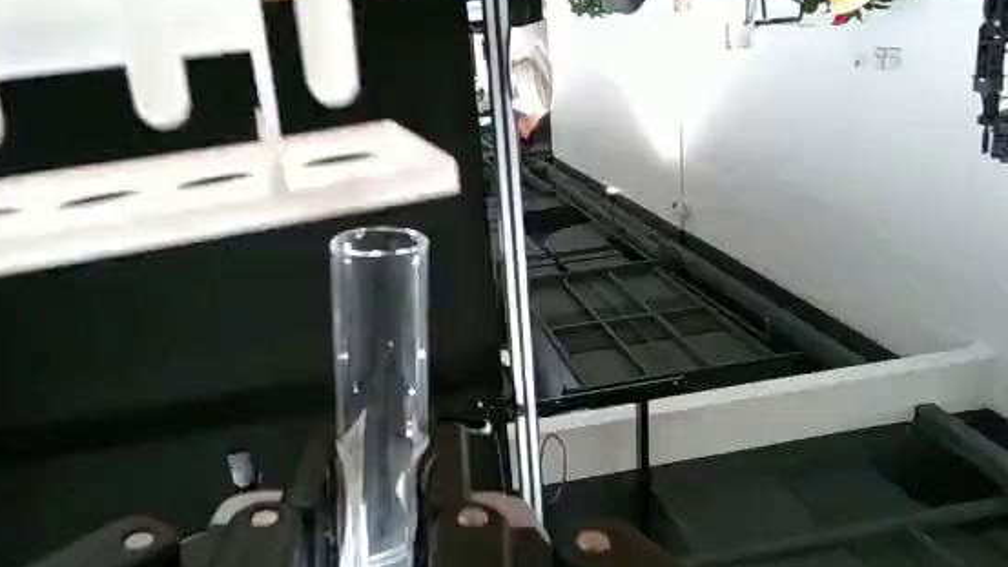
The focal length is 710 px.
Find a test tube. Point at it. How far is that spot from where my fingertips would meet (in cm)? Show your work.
Where the fingertips would meet: at (390, 460), depth: about 15.6 cm
Test tube: at (378, 261), depth: about 13.3 cm
Ahead = object depth - fingertip depth = 13.3 - 15.6 = -2.3 cm
Right of the fingertips: about -0.1 cm
Down from the fingertips: about -4.5 cm
Distance = sqrt(ahead^2 + right^2 + down^2) = sqrt((-2.3)^2 + (-0.1)^2 + (-4.5)^2) = 5.1 cm
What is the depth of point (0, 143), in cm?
120.9
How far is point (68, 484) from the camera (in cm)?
139.8
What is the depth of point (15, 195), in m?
0.18
